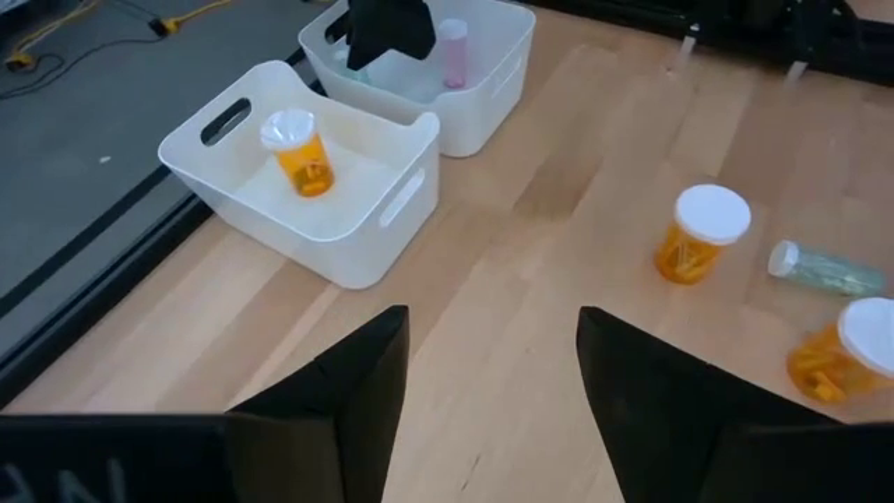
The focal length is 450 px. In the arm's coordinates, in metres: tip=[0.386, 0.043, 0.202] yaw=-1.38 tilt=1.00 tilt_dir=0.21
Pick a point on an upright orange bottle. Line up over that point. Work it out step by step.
Upright orange bottle: at (301, 151)
Spot straight below the gripper: (480, 491)
Error right in the image ≈ -0.137 m
Error up in the image ≈ 0.236 m
Image right, in the arm's axes = (cos(yaw), sin(yaw)) = (cos(-1.38), sin(-1.38)) = (0.190, -0.982)
Image up, in the arm's axes = (-sin(yaw), cos(yaw)) = (0.982, 0.190)
Move = error right × image right + error up × image up = -0.137 × (0.190, -0.982) + 0.236 × (0.982, 0.190) = (0.206, 0.179) m
Target = tip + move = (0.386, 0.043) + (0.206, 0.179) = (0.592, 0.222) m
Distance to move = √(0.206² + 0.179²) = 0.273 m
Lined up to begin with (within 0.02 m)? 0.273 ≥ 0.02, so no
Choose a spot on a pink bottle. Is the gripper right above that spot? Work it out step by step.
Pink bottle: at (451, 50)
Spot straight below the gripper: (480, 491)
Error right in the image ≈ -0.014 m
Error up in the image ≈ 0.383 m
Image right, in the arm's axes = (cos(yaw), sin(yaw)) = (cos(-1.38), sin(-1.38)) = (0.190, -0.982)
Image up, in the arm's axes = (-sin(yaw), cos(yaw)) = (0.982, 0.190)
Move = error right × image right + error up × image up = -0.014 × (0.190, -0.982) + 0.383 × (0.982, 0.190) = (0.373, 0.087) m
Target = tip + move = (0.386, 0.043) + (0.373, 0.087) = (0.759, 0.130) m
Distance to move = √(0.373² + 0.087²) = 0.383 m
Lined up (within 0.02 m)? 0.383 ≥ 0.02, so no
